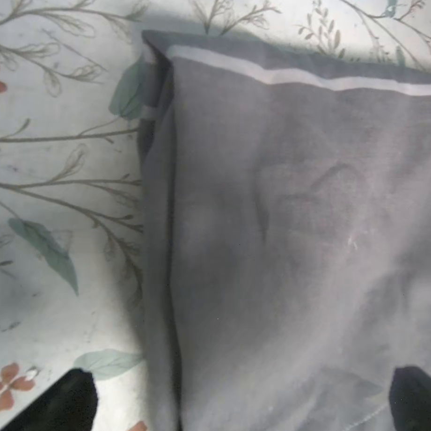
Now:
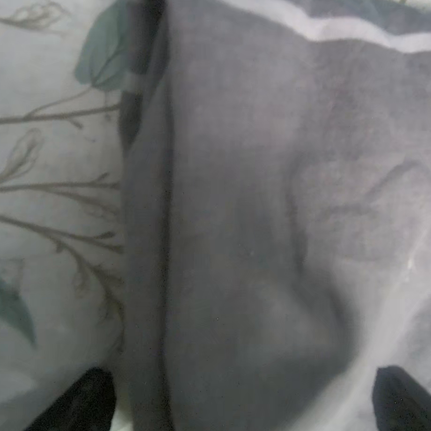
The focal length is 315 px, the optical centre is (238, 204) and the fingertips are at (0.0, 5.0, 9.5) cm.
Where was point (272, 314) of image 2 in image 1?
[244, 268]
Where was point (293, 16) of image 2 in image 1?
[252, 69]
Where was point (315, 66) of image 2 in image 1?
[269, 100]
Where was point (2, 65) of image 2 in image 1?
[65, 103]
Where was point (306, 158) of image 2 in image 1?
[265, 161]
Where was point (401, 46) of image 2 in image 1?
[331, 86]
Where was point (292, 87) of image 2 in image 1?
[253, 114]
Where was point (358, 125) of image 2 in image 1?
[302, 139]
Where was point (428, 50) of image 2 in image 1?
[352, 88]
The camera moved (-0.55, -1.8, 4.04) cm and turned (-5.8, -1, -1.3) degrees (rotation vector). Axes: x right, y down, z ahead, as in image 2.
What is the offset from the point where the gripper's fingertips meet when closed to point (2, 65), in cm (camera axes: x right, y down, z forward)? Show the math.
In image 1: (65, 103)
Lens distortion: small
Corrected for the turn = (65, 103) rotated by (5.8, 1, 1.3) degrees = (68, 64)
Shift in x = 68 - 2 = 66 px
Pixels from centre = 68 - 238 = -170 px
Depth = (focal length * move right - pixels from centre * move ahead) / shift = (315 * (-0.55) - (-170) * 4.04) / 66 = (-173.25 - (-686.8)) / 66 = 513.55 / 66 = 7.8 cm
Right of the camera ≈ -5.8 cm
Down from the camera ≈ -3.2 cm
From the fingertips = (right, down, depth) - fingertips = (-5.8, -3.2, 7.8) - (0.0, 5.0, 9.5) = (-5.8, -8.2, -1.7) cm
Is that point where the fingertips would close? no
